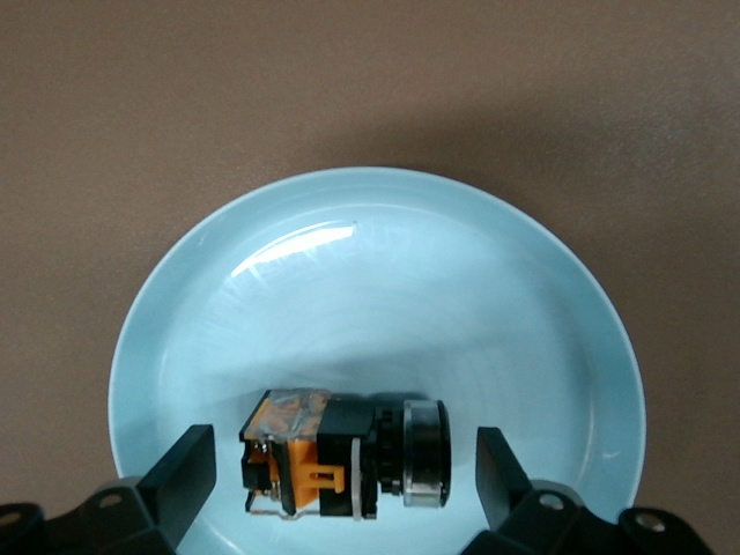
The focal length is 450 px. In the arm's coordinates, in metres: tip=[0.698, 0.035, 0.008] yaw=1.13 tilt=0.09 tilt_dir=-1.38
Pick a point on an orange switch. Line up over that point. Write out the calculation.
Orange switch: at (335, 454)
Where the gripper would land: (345, 451)
Offset right in the picture ≈ 0.001 m
Offset up in the picture ≈ 0.013 m
Picture right, in the arm's axes = (cos(yaw), sin(yaw)) = (cos(1.13), sin(1.13)) = (0.427, 0.904)
Picture up, in the arm's axes = (-sin(yaw), cos(yaw)) = (-0.904, 0.427)
Move = offset right * picture right + offset up * picture up = 0.001 * (0.427, 0.904) + 0.013 * (-0.904, 0.427) = (-0.011, 0.006) m
Target = tip + move = (0.698, 0.035) + (-0.011, 0.006) = (0.687, 0.041) m
Distance to move = sqrt((-0.011)^2 + 0.006^2) = 0.013 m
Already lined up (within 0.02 m)? 0.013 < 0.02, so yes
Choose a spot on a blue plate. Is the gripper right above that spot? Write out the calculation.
Blue plate: at (231, 301)
Where the gripper would land: (345, 451)
Offset right in the picture ≈ -0.039 m
Offset up in the picture ≈ 0.055 m
Picture right, in the arm's axes = (cos(yaw), sin(yaw)) = (cos(1.13), sin(1.13)) = (0.427, 0.904)
Picture up, in the arm's axes = (-sin(yaw), cos(yaw)) = (-0.904, 0.427)
Move = offset right * picture right + offset up * picture up = -0.039 * (0.427, 0.904) + 0.055 * (-0.904, 0.427) = (-0.066, -0.012) m
Target = tip + move = (0.698, 0.035) + (-0.066, -0.012) = (0.632, 0.023) m
Distance to move = sqrt((-0.066)^2 + (-0.012)^2) = 0.067 m
Lined up (within 0.02 m)? 0.067 >= 0.02, so no
